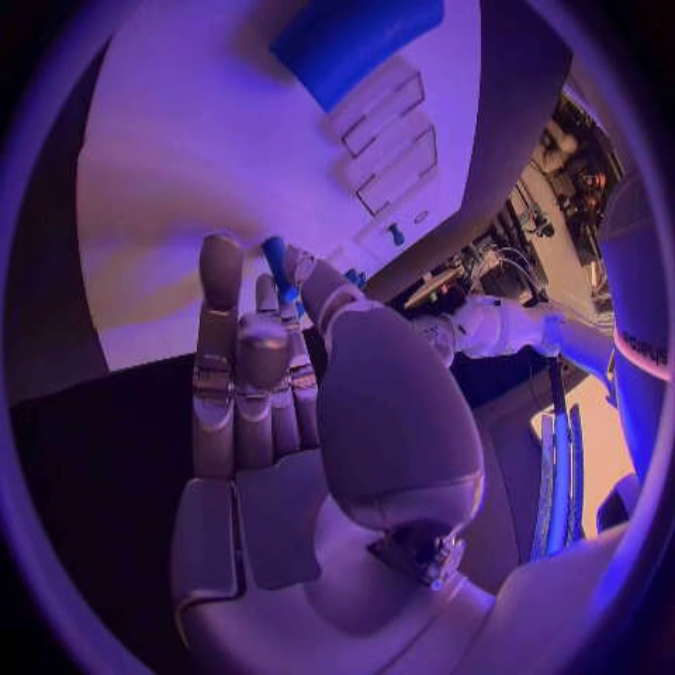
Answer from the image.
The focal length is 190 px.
The distance from the camera to the small blue peg at (277, 263) is 12.5 cm.
The distance from the camera to the point at (183, 290) is 12.5 cm.
The distance from the camera to the point at (297, 155) is 9.3 cm.
The distance from the camera to the point at (480, 346) is 32.6 cm.
